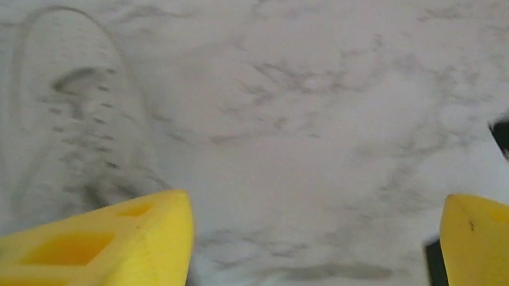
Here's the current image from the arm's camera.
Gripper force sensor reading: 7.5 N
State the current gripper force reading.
7.5 N
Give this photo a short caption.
White shoe on a marbled floor
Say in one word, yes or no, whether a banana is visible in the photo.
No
I want to know the distance between the gripper fingertips and the sneaker seen at column 73, row 110.
8.5 inches
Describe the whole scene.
A white lace-up shoe sits at the left on a pale, marble-patterned surface with grey veins. Yellow gripper fingers show in the lower corners, and some dark parts are partly visible at the right edge.
